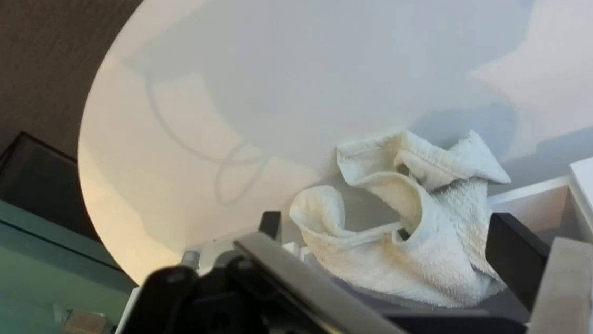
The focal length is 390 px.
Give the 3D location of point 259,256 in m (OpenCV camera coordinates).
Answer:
(-0.010, 0.026, 0.111)

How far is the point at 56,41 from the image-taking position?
3.566ft

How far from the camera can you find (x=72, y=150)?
1.41 meters

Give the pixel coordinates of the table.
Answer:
[269,84]

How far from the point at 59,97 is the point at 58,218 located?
0.47 m

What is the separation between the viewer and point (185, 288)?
0.322 feet

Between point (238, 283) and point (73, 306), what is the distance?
165.2 centimetres

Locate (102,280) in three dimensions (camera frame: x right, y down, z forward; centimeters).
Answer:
(-67.9, 39.8, 138.3)

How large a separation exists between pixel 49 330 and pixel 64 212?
471mm

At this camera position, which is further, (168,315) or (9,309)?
(9,309)

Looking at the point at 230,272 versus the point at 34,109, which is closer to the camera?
the point at 230,272

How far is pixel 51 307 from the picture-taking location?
1455 millimetres

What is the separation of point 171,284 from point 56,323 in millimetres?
1747

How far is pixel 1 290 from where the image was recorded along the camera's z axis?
4.593 feet

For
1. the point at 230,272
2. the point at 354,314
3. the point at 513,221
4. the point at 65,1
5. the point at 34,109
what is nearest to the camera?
the point at 354,314

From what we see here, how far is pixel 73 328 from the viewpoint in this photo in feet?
4.93

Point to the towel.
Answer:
(437, 253)

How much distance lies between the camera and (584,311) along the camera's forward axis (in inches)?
3.33

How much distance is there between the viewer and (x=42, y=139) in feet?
4.52
